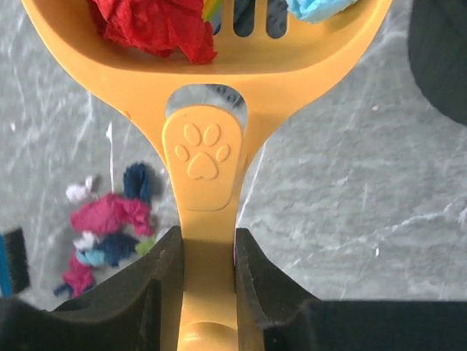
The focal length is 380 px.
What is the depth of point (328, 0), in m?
0.098
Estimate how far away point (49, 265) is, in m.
0.563
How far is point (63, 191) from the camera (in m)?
0.546
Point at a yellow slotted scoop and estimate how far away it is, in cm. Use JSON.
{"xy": [283, 71], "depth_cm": 10.3}
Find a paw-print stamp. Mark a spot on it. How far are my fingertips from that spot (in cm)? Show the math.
Where the fingertips would meet: pixel (210, 232), depth ~ 14.9 cm
Paw-print stamp: pixel (203, 132), depth ~ 10.5 cm
Ahead = object depth - fingertip depth = 10.5 - 14.9 = -4.4 cm
Right of the fingertips ~ 0.0 cm
Down from the fingertips ~ -3.3 cm
Straight-line distance = sqrt(ahead**2 + right**2 + down**2) = sqrt((-4.4)**2 + 0.0**2 + (-3.3)**2) = 5.5 cm
